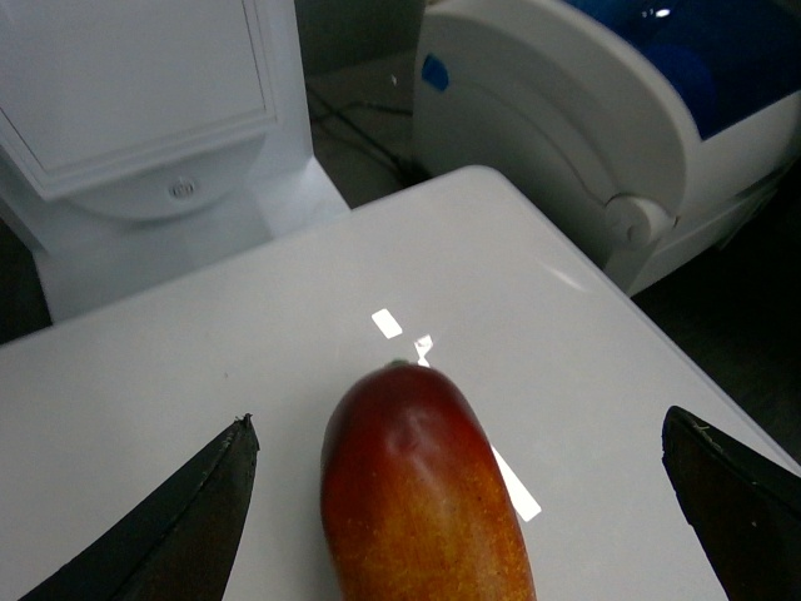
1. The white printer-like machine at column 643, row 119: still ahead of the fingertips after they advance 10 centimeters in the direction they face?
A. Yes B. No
A
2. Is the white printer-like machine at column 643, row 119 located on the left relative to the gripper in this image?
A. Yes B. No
B
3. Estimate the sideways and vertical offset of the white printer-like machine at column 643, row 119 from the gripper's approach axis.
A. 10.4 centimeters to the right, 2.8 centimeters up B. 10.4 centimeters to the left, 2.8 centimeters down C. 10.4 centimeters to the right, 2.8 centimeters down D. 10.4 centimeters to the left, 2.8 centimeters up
A
